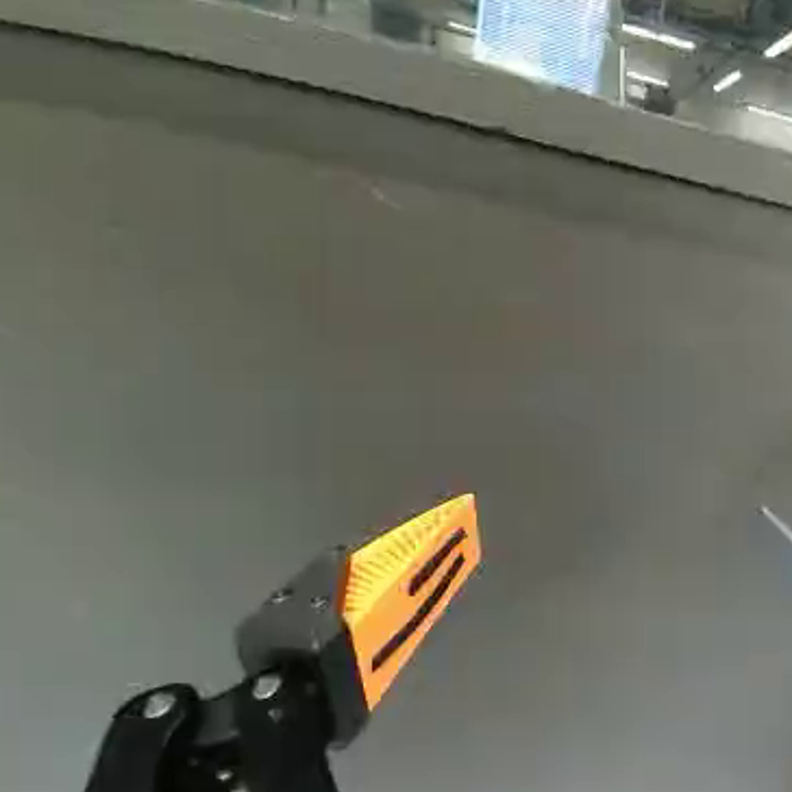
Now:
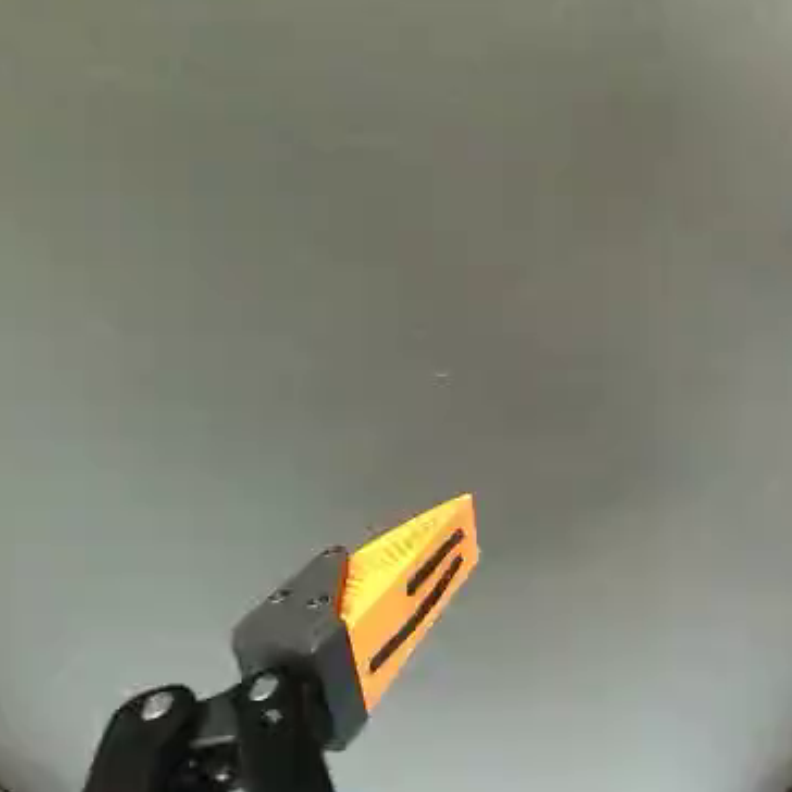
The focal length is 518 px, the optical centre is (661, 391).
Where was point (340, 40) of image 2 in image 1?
[405, 403]
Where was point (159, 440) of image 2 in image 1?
[181, 660]
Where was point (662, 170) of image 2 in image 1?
[626, 481]
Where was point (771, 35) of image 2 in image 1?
[700, 410]
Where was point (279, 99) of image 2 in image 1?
[352, 434]
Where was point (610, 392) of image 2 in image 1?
[579, 624]
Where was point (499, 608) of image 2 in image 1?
out of view
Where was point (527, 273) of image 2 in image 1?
[521, 542]
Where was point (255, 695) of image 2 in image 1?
on the gripper
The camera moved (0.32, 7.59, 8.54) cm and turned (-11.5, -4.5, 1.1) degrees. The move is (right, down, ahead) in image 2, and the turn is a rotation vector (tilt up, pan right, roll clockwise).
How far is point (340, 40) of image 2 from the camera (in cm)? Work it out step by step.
Match in image 1: (405, 403)
Lens distortion: small
Corrected for the turn = (405, 403) rotated by (11.5, 4.5, -1.1) degrees = (450, 304)
Shift in y = 304 − 40 = 264 px
Pixels from centre = 304 − 391 = -87 px
Depth = (focal length × move down − pixels from centre × move ahead) / shift = (518 × 7.59 − (-87) × 8.54) / 264 = (3931.62 − (-742.98)) / 264 = 4674.6 / 264 = 17.7 cm
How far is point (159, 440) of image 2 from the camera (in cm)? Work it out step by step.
Match in image 1: (181, 660)
Lens distortion: too large to triangulate
Depth by eye ≈ 27.0 cm
